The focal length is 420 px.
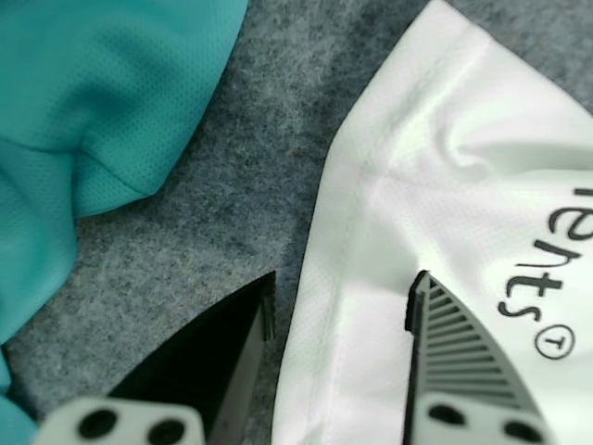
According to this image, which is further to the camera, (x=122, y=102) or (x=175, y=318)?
(x=175, y=318)

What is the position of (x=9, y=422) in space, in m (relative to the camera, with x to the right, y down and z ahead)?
(-0.102, 0.071, 0.148)

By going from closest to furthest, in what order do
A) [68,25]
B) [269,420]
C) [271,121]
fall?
1. [68,25]
2. [271,121]
3. [269,420]

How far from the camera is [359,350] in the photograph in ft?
0.444

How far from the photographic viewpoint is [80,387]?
0.495ft

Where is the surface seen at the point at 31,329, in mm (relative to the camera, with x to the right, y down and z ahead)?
(-91, 37, 145)

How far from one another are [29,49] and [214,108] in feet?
0.161

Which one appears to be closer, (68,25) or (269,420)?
(68,25)

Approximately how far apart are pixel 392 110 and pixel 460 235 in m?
0.042

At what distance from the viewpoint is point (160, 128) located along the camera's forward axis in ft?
0.381

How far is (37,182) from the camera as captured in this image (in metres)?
0.110

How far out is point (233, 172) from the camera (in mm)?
131

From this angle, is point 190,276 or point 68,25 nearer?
point 68,25

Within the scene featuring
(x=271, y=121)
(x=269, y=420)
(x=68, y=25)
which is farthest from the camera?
(x=269, y=420)

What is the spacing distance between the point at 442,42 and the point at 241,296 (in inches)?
3.48

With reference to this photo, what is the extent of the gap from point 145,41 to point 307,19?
0.145 feet

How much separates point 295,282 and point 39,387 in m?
0.101

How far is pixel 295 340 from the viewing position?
13.7cm

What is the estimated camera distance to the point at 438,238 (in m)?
0.126

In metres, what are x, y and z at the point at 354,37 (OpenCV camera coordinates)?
(0.017, -0.053, 0.119)

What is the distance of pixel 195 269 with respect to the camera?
139 millimetres

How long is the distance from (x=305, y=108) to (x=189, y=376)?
0.263ft

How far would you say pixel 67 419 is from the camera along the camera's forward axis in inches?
2.80
